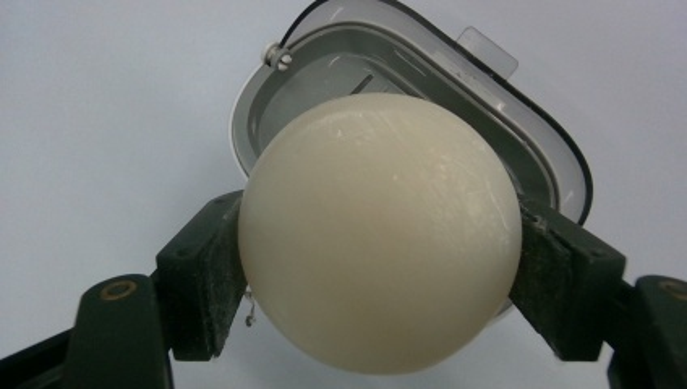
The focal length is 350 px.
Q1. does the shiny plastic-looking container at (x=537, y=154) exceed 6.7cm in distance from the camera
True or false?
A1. true

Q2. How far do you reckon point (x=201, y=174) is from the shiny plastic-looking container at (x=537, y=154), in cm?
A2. Roughly 15.9cm.

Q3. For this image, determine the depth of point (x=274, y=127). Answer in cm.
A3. Around 13.9cm.

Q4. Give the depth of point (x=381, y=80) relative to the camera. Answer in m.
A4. Close to 0.144m.

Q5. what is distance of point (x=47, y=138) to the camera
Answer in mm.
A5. It's about 202mm away.

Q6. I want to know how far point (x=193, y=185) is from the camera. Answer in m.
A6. It's 0.188m away.

